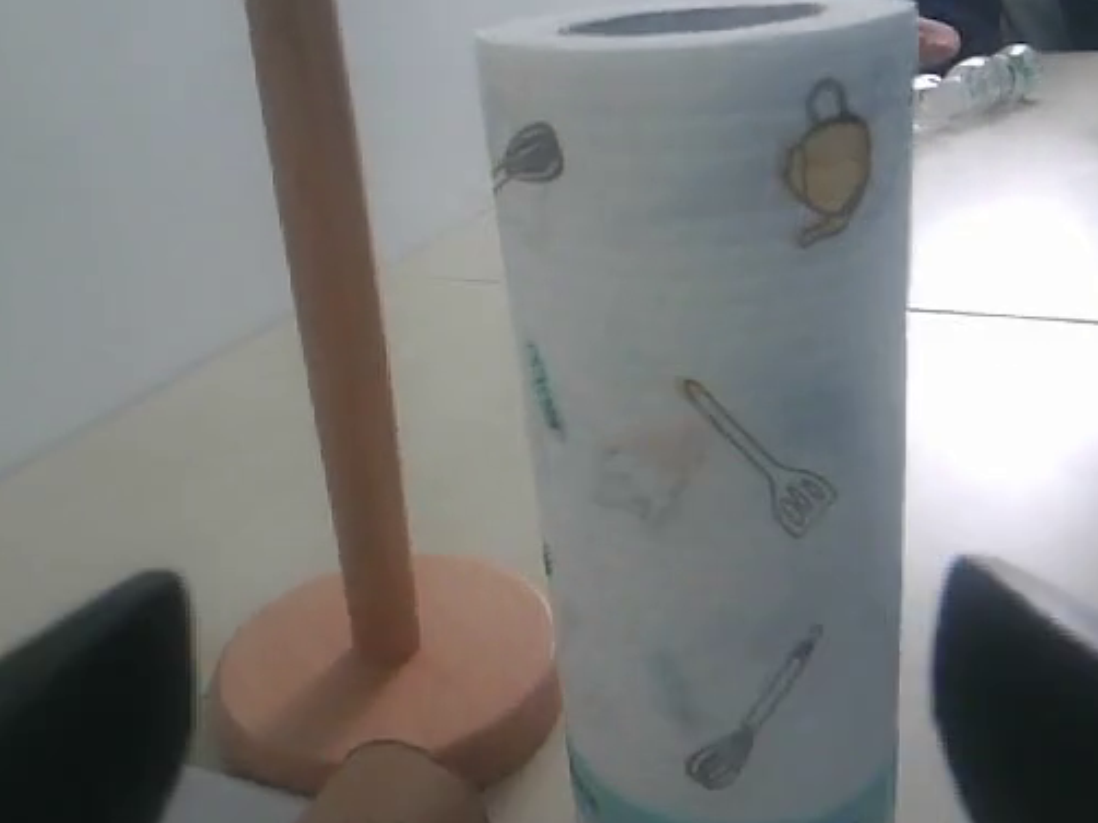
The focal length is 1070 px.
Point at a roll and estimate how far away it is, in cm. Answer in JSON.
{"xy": [697, 164], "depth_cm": 17.4}
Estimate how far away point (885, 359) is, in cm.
20.2
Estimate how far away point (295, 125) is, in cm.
29.8
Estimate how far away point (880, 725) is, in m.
0.24
